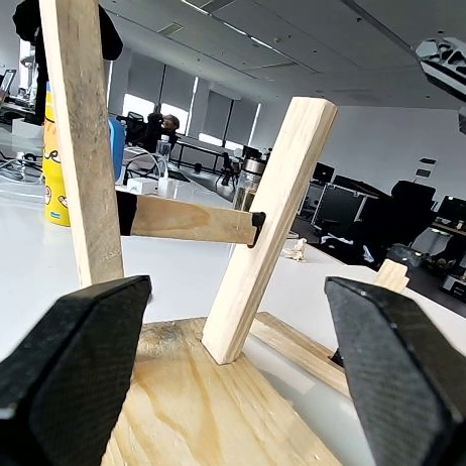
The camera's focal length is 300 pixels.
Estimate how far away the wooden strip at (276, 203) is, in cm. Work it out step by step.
Real span ≈ 21.0 cm
Opposite edges: (216, 361), (317, 99)
Apparent span = √((317 - 216)² + (361 - 99)²) = 281 px
Distance = focal length × real span / apparent span = 300 × 21.0 / 281 = 22.4 cm
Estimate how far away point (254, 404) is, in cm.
21.5
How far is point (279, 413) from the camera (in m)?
0.214
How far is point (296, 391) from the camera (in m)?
0.278
